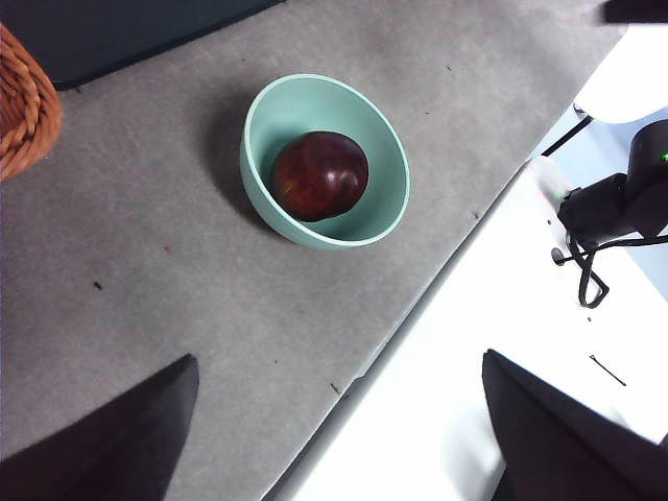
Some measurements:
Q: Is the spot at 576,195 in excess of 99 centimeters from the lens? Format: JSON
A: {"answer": false}
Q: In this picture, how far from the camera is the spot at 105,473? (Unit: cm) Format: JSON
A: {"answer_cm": 8.3}
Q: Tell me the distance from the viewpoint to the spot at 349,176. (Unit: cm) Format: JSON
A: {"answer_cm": 30.2}
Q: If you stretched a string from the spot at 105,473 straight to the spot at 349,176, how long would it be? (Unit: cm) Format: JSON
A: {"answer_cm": 24.0}
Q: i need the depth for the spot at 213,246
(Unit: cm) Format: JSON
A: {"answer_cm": 30.4}
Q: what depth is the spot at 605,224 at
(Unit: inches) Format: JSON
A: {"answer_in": 18.1}
